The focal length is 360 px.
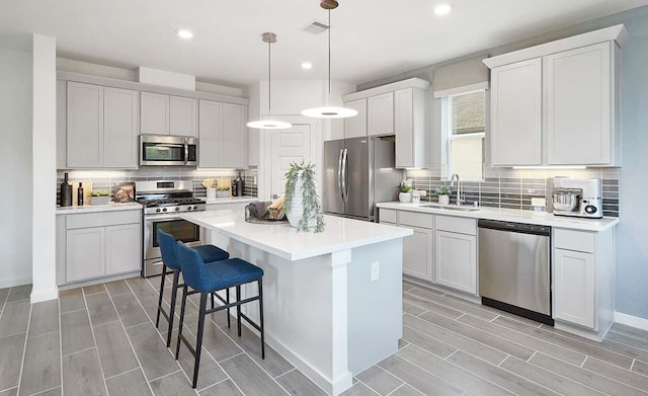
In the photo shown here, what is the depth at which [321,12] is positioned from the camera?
3180 mm

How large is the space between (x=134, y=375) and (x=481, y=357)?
7.79 ft

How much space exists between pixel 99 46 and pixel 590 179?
199 inches

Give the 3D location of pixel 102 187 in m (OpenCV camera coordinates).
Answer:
(-2.93, -0.13, 4.74)

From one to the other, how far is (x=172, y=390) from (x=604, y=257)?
338 centimetres

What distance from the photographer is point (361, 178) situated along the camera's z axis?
15.2 feet

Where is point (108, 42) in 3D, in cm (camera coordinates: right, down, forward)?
(-229, -166, 382)

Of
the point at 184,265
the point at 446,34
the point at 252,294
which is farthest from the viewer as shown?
the point at 446,34

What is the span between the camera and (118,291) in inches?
157

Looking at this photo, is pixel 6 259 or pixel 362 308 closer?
pixel 362 308

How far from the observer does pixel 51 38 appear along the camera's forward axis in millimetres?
3660

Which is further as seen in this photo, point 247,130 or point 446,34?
point 247,130

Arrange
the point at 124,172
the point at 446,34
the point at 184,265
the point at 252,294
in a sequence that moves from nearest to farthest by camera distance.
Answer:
the point at 184,265, the point at 252,294, the point at 446,34, the point at 124,172

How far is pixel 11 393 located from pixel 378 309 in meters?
2.30

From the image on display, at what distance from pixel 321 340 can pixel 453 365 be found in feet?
3.18

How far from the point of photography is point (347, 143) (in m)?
4.85

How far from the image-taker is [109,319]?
3.21 meters

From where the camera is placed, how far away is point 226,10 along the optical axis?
10.2 feet

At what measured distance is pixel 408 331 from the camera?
9.72 feet

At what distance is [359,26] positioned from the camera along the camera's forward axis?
11.4ft

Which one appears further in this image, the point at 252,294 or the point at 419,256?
the point at 419,256

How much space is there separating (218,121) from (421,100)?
2959 mm

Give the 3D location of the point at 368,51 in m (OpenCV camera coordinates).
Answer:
(0.51, -1.69, 4.12)
